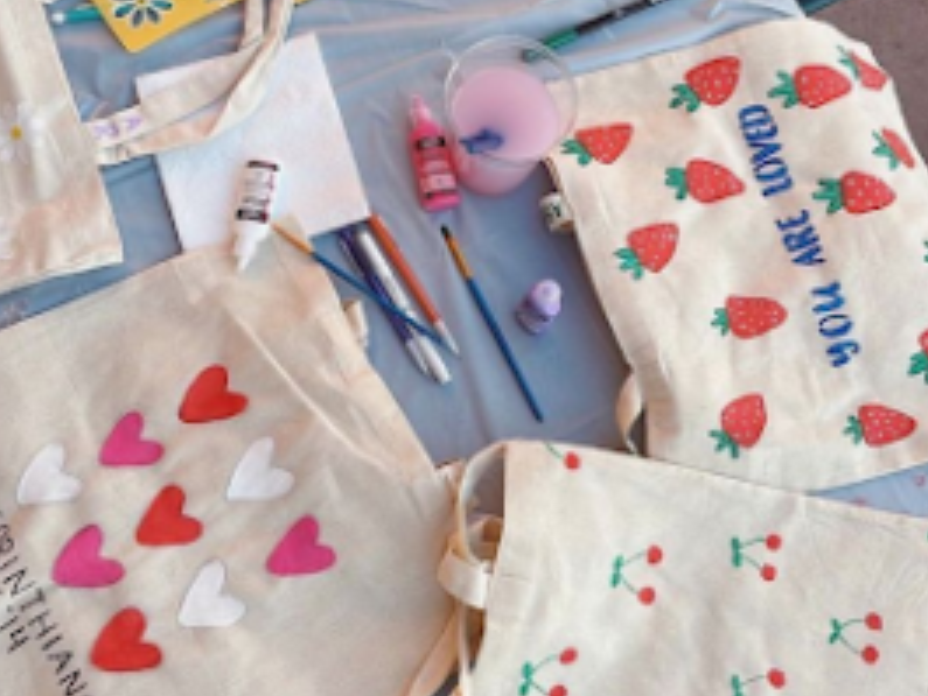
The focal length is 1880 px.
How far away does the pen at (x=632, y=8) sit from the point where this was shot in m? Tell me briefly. The depth of the pen at (x=632, y=8) is 1.31 meters.
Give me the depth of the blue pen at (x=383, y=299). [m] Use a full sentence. The distance between the lens and the blue pen at (x=383, y=299) is 1.22 meters.
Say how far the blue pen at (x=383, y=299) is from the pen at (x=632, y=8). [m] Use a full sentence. The pen at (x=632, y=8) lies at a distance from the blue pen at (x=383, y=299) of about 0.28 meters.
